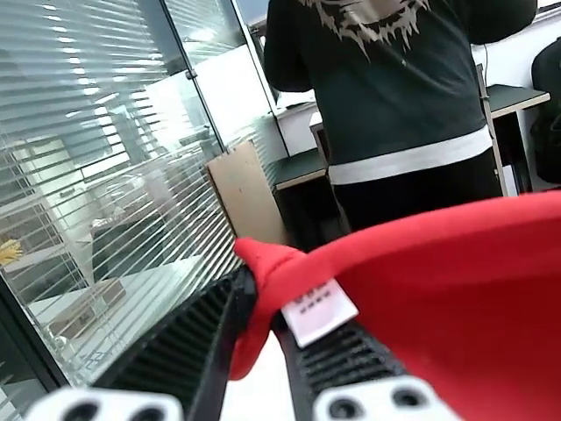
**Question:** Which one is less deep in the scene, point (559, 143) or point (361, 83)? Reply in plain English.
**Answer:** Should be point (361, 83).

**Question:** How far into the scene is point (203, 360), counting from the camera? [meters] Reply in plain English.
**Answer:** The depth is 0.09 m.

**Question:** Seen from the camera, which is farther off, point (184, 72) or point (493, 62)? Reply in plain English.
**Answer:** That's point (493, 62).

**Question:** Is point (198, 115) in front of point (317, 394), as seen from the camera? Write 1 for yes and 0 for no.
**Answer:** 0

